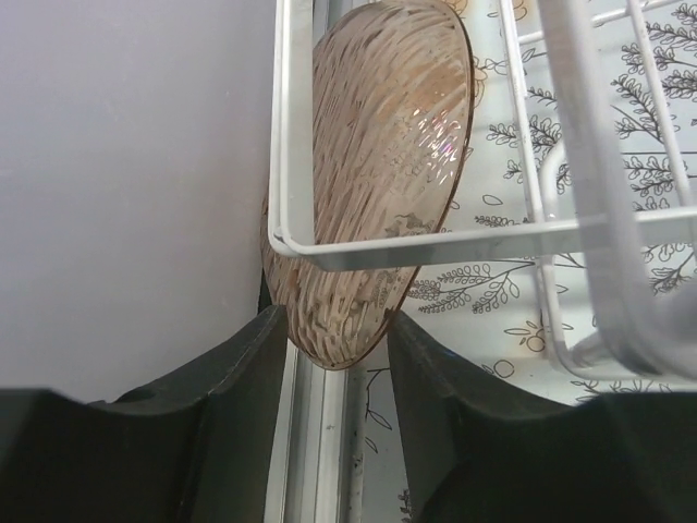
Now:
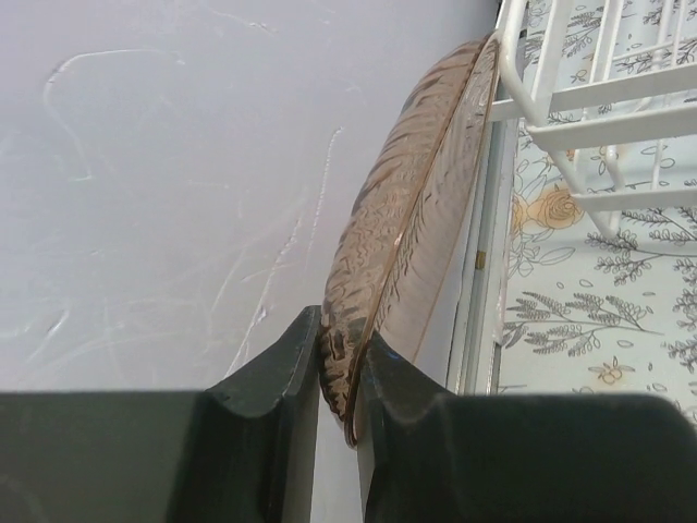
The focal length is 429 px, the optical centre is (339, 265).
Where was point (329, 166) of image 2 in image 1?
out of view
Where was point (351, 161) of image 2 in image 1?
out of view
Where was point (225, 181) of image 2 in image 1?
out of view
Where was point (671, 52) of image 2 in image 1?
out of view
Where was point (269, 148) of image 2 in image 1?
out of view
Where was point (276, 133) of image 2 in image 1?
out of view
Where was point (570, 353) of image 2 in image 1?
[475, 309]
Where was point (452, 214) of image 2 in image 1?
moved
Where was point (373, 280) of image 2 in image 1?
moved
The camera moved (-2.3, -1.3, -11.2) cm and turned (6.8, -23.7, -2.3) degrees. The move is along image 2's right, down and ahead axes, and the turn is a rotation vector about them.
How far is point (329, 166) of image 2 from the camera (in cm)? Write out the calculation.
Same point in image 1: out of view, so can't triangulate
Depth ≈ 23.9 cm
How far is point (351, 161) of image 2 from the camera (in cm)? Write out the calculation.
Same point in image 1: out of view, so can't triangulate
Depth ≈ 25.2 cm
